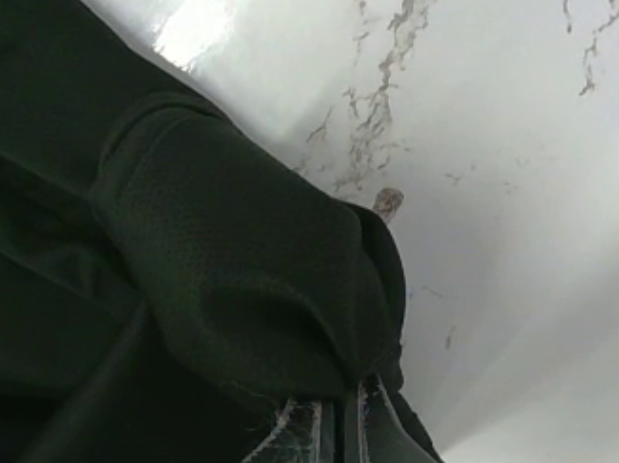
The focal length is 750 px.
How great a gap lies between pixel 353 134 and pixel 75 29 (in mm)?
83

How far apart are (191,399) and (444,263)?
0.256 feet

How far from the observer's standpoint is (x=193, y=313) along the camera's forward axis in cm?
13.2

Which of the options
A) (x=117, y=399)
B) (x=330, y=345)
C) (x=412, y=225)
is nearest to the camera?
(x=330, y=345)

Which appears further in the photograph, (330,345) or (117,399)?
(117,399)

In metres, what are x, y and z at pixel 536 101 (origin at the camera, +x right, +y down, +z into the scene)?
(0.060, -0.034, 0.197)

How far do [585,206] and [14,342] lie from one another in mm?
167

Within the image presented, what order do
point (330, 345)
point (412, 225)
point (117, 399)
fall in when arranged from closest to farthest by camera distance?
point (330, 345) < point (117, 399) < point (412, 225)

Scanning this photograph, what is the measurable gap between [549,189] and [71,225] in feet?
0.453

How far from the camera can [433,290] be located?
20.9 centimetres

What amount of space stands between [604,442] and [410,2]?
5.29 inches

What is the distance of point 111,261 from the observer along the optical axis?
0.218m

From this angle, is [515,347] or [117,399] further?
[515,347]

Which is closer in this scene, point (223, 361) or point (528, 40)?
point (223, 361)

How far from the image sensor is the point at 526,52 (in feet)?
0.642

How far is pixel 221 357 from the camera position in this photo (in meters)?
0.132

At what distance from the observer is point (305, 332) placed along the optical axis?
0.130 m

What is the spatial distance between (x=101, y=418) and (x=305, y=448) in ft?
0.333

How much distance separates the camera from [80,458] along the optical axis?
7.21 inches

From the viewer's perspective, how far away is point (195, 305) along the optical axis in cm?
13.2

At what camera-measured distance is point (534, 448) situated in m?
0.210

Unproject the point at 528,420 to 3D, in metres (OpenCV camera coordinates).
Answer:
(0.064, 0.055, 0.209)

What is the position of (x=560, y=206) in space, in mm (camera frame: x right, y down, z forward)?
(68, -7, 199)
